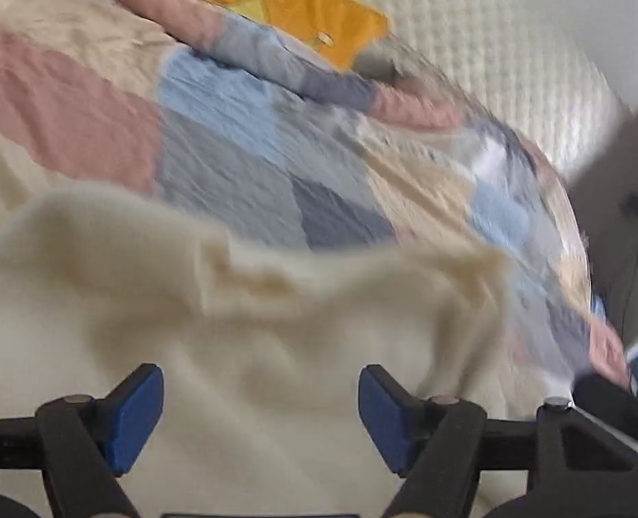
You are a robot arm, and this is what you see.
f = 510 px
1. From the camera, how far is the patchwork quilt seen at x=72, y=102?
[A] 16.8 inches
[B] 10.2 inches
A
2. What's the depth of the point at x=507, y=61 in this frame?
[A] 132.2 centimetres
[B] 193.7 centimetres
A
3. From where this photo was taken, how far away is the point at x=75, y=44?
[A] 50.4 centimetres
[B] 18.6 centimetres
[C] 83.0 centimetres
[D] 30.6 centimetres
A
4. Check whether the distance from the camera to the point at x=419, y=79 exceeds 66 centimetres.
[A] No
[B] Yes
B
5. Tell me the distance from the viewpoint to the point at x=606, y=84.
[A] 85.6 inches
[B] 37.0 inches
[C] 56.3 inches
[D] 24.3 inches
C
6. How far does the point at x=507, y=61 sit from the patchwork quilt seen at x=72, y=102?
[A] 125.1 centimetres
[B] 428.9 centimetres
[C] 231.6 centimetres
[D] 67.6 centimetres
A
